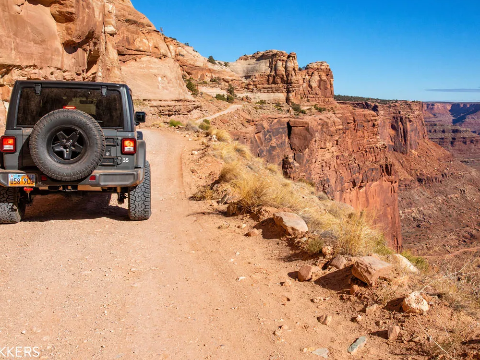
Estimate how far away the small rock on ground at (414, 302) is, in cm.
310.9
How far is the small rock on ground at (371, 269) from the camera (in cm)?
365.4
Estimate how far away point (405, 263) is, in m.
4.406
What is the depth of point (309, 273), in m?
3.994
